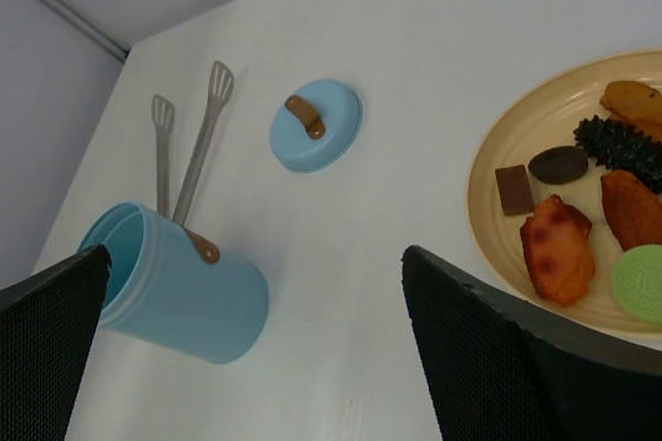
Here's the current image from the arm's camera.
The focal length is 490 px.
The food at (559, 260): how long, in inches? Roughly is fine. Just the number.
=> 3
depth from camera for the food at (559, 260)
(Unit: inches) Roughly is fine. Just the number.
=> 12
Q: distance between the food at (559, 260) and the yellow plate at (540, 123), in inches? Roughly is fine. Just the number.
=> 5
